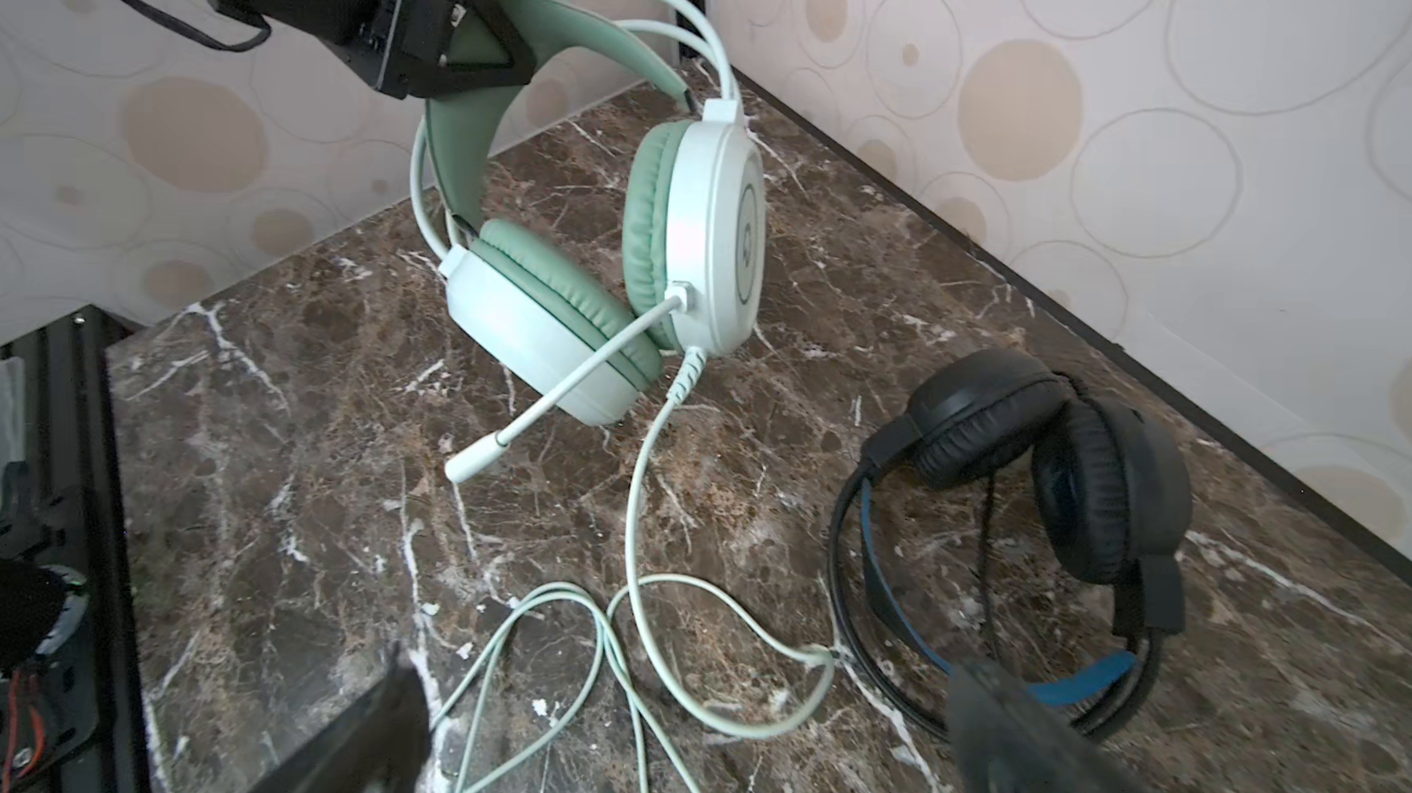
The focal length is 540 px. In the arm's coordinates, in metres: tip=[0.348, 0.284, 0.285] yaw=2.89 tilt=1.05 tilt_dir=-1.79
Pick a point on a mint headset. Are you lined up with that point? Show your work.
Mint headset: pixel (582, 346)
Where the gripper would land, going straight down: (712, 741)
Offset right in the picture ≈ -0.048 m
Offset up in the picture ≈ 0.132 m
Picture right, in the arm's axes = (cos(yaw), sin(yaw)) = (cos(2.89), sin(2.89)) = (-0.969, 0.249)
Picture up, in the arm's axes = (-sin(yaw), cos(yaw)) = (-0.249, -0.969)
Move = offset right × picture right + offset up × picture up = -0.048 × (-0.969, 0.249) + 0.132 × (-0.249, -0.969) = (0.014, -0.140) m
Goal = tip + move = (0.348, 0.284) + (0.014, -0.140) = (0.362, 0.144) m
Length of the move = √(0.014² + (-0.140)²) = 0.141 m
Lined up (within 0.02 m)? 0.141 ≥ 0.02, so no
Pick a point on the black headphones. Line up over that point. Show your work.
Black headphones: pixel (994, 403)
Where the gripper would land, going straight down: (712, 741)
Offset right in the picture ≈ 0.171 m
Offset up in the picture ≈ 0.151 m
Picture right, in the arm's axes = (cos(yaw), sin(yaw)) = (cos(2.89), sin(2.89)) = (-0.969, 0.249)
Picture up, in the arm's axes = (-sin(yaw), cos(yaw)) = (-0.249, -0.969)
Move = offset right × picture right + offset up × picture up = 0.171 × (-0.969, 0.249) + 0.151 × (-0.249, -0.969) = (-0.203, -0.104) m
Goal = tip + move = (0.348, 0.284) + (-0.203, -0.104) = (0.145, 0.180) m
Length of the move = √((-0.203)² + (-0.104)²) = 0.228 m
Already lined up (within 0.02 m)? 0.228 ≥ 0.02, so no
